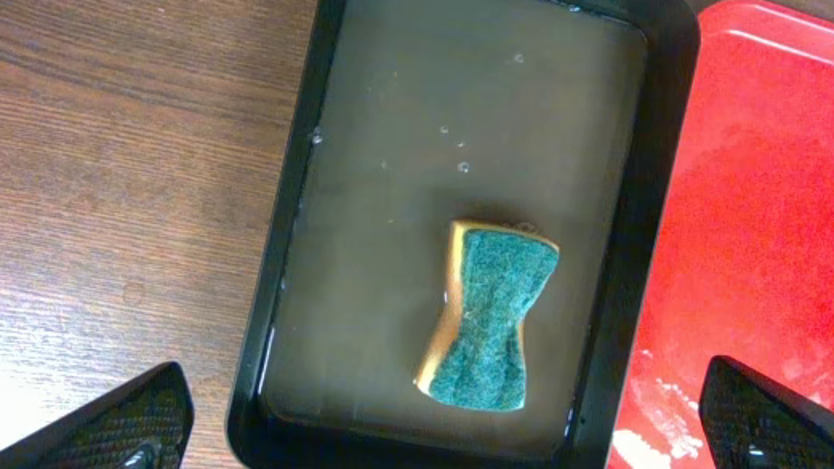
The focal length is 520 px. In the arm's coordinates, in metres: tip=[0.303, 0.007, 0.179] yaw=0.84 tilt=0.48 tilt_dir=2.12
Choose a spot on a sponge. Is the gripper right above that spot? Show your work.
Sponge: pixel (503, 260)
Spot straight below the gripper: (395, 266)
Offset right in the image ≈ 0.052 m
Offset up in the image ≈ 0.006 m
Image right, in the arm's axes = (cos(yaw), sin(yaw)) = (cos(0.84), sin(0.84)) = (0.667, 0.745)
Image up, in the arm's axes = (-sin(yaw), cos(yaw)) = (-0.745, 0.667)
Move = offset right × image right + offset up × image up = 0.052 × (0.667, 0.745) + 0.006 × (-0.745, 0.667) = (0.030, 0.043) m
New position = tip + move = (0.303, 0.007) + (0.030, 0.043) = (0.333, 0.050) m
Distance to move = √(0.030² + 0.043²) = 0.052 m
Lined up (within 0.02 m)? 0.052 ≥ 0.02, so no
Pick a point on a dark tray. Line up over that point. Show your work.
Dark tray: pixel (285, 448)
Spot straight below the gripper: (395, 266)
Offset right in the image ≈ -0.054 m
Offset up in the image ≈ -0.088 m
Image right, in the arm's axes = (cos(yaw), sin(yaw)) = (cos(0.84), sin(0.84)) = (0.667, 0.745)
Image up, in the arm's axes = (-sin(yaw), cos(yaw)) = (-0.745, 0.667)
Move = offset right × image right + offset up × image up = -0.054 × (0.667, 0.745) + (-0.088) × (-0.745, 0.667) = (0.030, -0.099) m
New position = tip + move = (0.303, 0.007) + (0.030, -0.099) = (0.333, -0.092) m
Distance to move = √(0.030² + (-0.099)²) = 0.103 m
Lined up before the move (within 0.02 m)? 0.103 ≥ 0.02, so no
